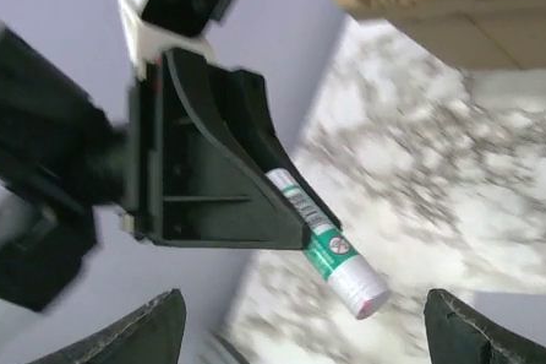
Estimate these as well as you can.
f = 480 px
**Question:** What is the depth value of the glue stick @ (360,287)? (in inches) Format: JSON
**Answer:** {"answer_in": 7.7}

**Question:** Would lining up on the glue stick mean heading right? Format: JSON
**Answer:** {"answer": true}

